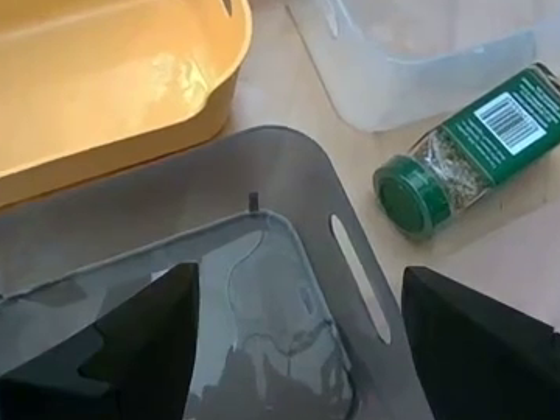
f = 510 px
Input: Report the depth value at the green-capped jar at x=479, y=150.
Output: 25.4 cm
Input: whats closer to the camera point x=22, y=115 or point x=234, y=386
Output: point x=234, y=386
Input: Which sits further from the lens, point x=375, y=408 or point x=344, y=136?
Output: point x=344, y=136
